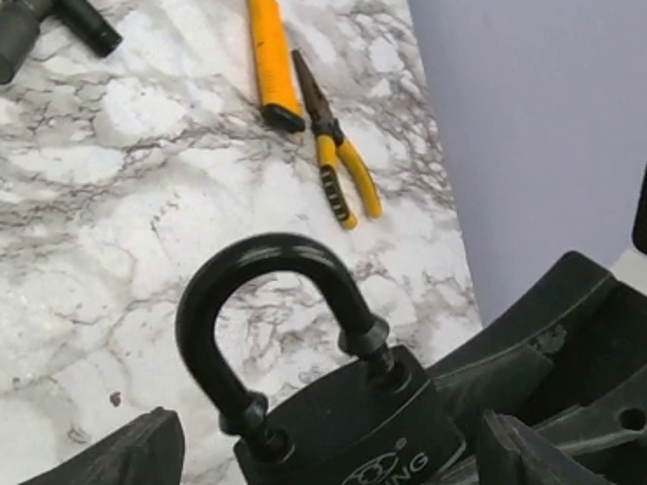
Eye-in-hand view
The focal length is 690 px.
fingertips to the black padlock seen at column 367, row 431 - 1.9cm.
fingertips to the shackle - 4.0cm.
